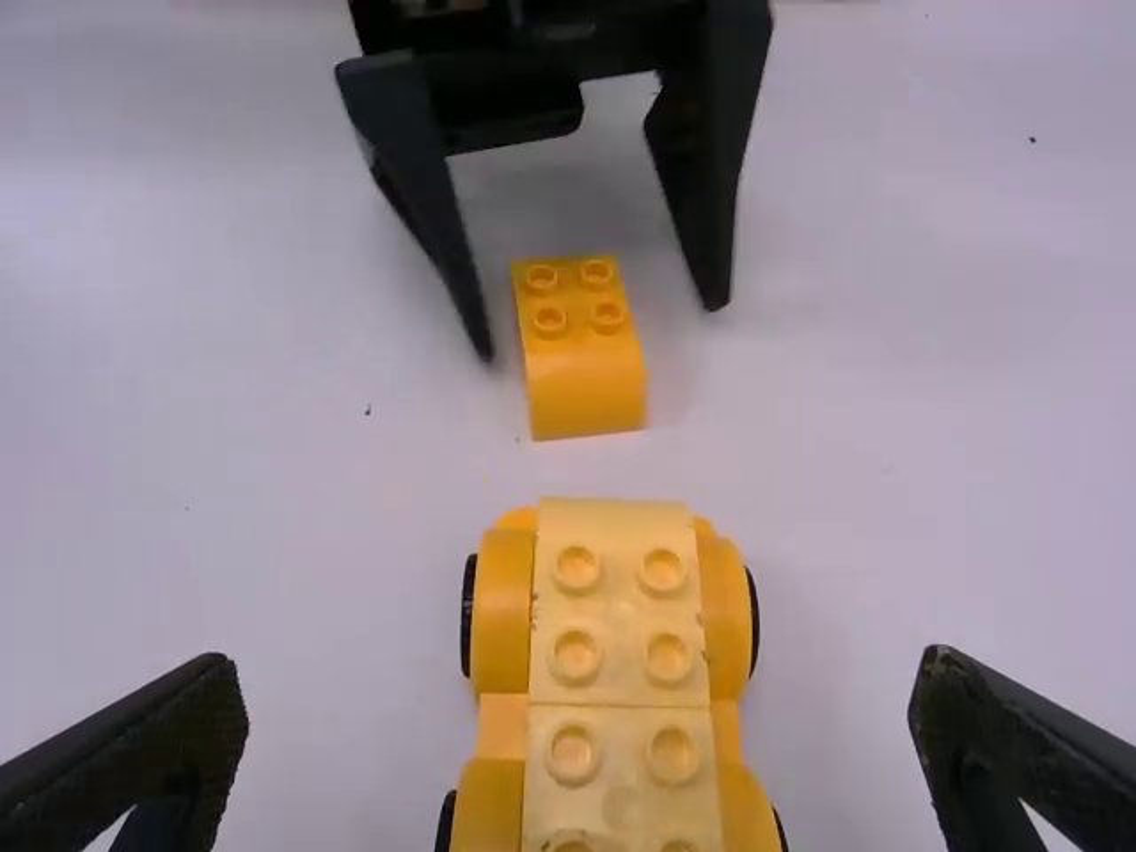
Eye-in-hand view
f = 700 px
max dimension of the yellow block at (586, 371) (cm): 5.3
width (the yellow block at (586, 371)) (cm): 3.1
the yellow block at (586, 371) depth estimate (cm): 18.6
